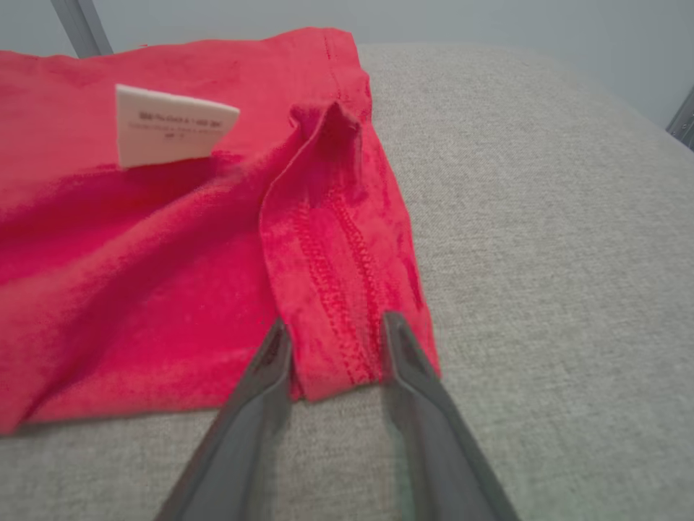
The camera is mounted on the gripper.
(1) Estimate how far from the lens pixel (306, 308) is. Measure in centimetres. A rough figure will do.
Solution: ~10 cm
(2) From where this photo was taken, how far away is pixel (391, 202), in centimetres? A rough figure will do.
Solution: ~13 cm
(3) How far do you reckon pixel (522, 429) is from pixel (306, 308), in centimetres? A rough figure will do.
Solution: ~6 cm
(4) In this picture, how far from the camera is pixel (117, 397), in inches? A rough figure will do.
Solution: ~3 in
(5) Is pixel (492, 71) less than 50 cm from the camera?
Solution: Yes
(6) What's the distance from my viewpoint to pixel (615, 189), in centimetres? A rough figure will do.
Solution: ~16 cm
